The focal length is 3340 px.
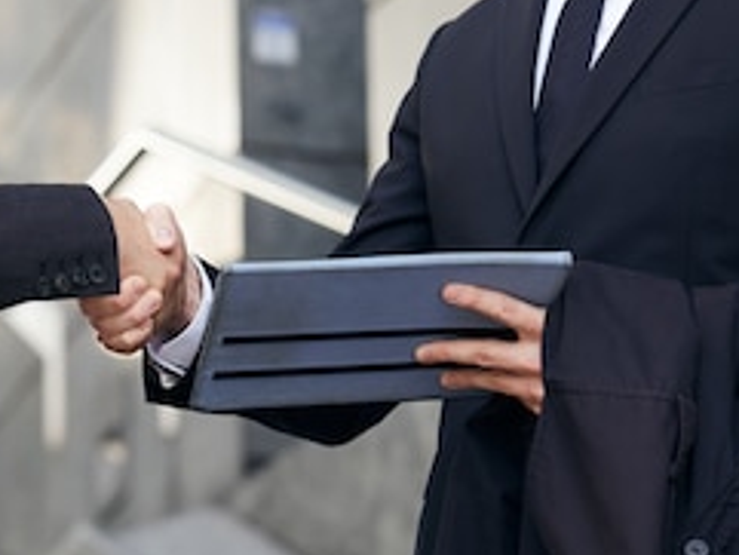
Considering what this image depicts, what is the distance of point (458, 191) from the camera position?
11.2 ft

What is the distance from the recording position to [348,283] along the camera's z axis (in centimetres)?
308

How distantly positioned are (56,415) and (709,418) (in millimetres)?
7678

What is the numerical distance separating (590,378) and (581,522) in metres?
0.13

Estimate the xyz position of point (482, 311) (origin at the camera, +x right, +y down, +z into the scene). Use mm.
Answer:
(102, 30, 3034)

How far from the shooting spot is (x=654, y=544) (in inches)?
114

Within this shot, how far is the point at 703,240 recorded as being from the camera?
125 inches

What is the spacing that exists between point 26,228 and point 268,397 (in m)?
0.31

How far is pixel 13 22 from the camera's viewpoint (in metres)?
11.1

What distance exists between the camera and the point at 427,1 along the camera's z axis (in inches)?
309

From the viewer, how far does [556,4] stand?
3.44m

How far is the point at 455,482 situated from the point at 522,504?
0.09m

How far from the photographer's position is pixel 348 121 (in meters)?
9.17

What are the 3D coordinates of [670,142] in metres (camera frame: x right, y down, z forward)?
(0.28, -0.13, 3.18)

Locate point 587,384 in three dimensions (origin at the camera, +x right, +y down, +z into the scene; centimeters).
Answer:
(19, 9, 298)

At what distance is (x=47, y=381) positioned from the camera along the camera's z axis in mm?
10640

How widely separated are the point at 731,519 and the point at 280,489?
215 inches

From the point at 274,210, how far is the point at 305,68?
1.43 ft
